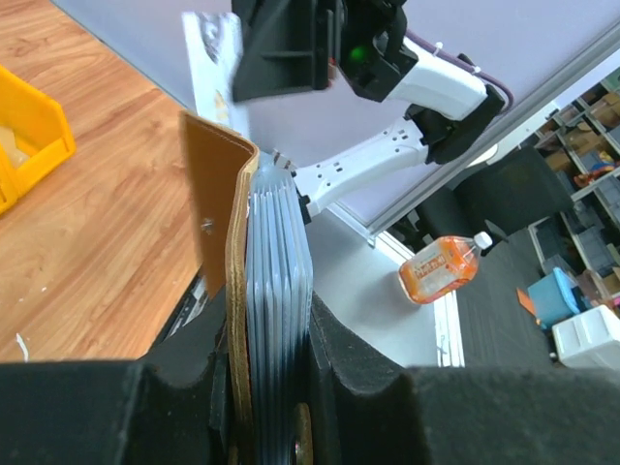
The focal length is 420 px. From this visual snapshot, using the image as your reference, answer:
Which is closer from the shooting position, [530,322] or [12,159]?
[12,159]

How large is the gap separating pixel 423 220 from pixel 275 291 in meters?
2.42

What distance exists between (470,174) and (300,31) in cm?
276.1

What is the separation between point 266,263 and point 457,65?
527 mm

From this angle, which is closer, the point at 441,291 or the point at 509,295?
the point at 441,291

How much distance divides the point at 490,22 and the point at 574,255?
4528mm

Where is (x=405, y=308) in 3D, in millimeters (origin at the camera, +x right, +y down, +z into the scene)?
(201, 163, 909)

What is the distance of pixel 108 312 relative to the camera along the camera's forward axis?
479mm

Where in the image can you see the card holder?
[223, 214]

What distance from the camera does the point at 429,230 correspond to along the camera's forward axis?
7.874ft

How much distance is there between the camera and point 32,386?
37 mm

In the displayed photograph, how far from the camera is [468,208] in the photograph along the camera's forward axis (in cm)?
268.7

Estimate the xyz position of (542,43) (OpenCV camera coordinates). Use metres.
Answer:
(0.384, -0.314, 0.721)

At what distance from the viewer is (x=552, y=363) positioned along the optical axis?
11.147 ft

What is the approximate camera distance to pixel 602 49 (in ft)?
2.31

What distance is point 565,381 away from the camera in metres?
0.04

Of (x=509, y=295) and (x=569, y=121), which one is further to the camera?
(x=569, y=121)

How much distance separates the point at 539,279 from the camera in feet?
14.43
